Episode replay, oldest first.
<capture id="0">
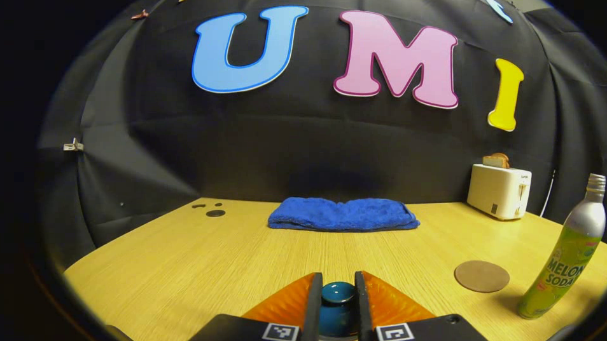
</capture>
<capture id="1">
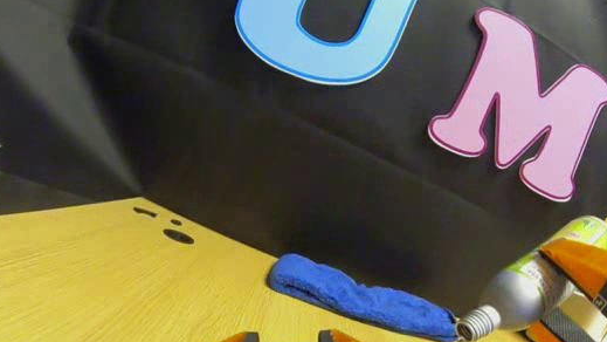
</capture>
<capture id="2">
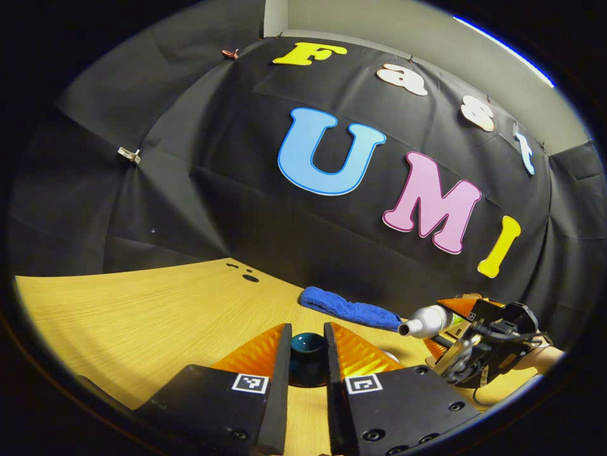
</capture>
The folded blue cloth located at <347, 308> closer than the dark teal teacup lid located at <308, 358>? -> no
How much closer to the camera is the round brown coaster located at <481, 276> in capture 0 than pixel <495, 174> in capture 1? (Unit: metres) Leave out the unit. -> 0.47
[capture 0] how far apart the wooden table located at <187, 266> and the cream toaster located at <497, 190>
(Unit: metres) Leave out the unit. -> 0.72
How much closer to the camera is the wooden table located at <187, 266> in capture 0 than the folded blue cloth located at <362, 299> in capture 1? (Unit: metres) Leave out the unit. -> 0.33
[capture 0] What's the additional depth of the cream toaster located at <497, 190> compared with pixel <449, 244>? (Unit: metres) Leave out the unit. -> 0.07
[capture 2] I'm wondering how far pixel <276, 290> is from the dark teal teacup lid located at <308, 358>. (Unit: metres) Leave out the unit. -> 0.49
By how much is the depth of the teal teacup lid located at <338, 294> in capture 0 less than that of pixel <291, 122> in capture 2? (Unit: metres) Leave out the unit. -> 0.52
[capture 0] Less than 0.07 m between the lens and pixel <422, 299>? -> no
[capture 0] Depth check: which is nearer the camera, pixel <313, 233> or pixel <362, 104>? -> pixel <313, 233>
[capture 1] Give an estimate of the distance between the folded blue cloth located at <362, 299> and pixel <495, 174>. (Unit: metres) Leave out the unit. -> 0.35
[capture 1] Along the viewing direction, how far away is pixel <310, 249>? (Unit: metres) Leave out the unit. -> 0.69
